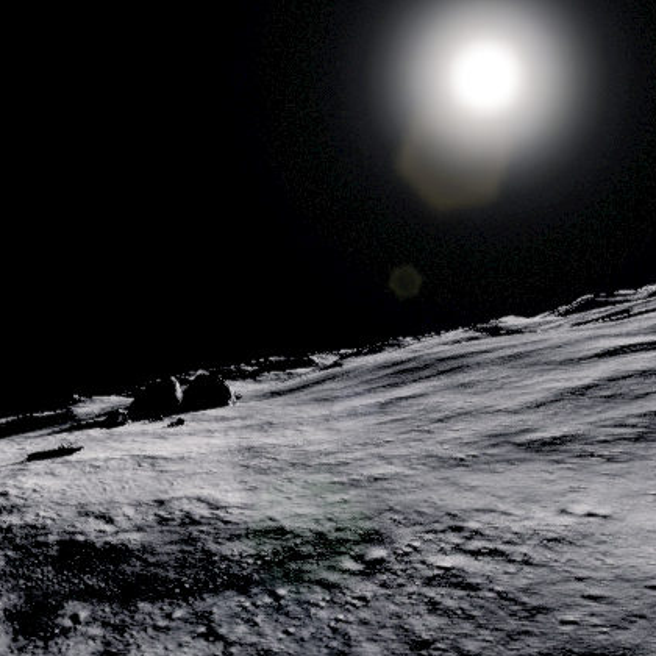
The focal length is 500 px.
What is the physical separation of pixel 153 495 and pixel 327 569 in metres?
18.4

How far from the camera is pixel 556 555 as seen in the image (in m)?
17.3

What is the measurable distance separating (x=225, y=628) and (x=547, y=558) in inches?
473

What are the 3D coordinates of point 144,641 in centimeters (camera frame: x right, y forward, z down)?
(-660, 1909, 1162)

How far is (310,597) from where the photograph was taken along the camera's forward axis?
757 inches

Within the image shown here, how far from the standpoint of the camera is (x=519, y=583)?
639 inches

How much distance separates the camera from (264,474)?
38.1 metres

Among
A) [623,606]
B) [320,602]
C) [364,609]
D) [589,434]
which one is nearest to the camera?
[623,606]

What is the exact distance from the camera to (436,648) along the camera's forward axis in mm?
14248

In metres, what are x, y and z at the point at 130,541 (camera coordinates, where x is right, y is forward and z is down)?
(-10.48, 28.34, 11.70)

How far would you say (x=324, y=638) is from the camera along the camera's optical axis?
53.8ft

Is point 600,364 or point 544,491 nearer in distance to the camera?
point 544,491

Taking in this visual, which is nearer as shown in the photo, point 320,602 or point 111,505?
point 320,602

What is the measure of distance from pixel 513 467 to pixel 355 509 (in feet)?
31.1

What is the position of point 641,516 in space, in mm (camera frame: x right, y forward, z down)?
(12497, 18396, 7560)

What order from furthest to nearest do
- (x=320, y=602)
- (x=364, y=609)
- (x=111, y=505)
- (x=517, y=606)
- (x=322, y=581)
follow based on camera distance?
(x=111, y=505) → (x=322, y=581) → (x=320, y=602) → (x=364, y=609) → (x=517, y=606)

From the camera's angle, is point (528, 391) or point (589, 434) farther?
point (528, 391)

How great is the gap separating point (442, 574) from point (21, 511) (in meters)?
28.2

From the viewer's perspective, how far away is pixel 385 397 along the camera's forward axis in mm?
75932

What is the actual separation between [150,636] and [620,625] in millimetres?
16297

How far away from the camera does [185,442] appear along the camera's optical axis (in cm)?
5787

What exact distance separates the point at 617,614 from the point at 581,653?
190cm

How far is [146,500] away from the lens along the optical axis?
34471mm
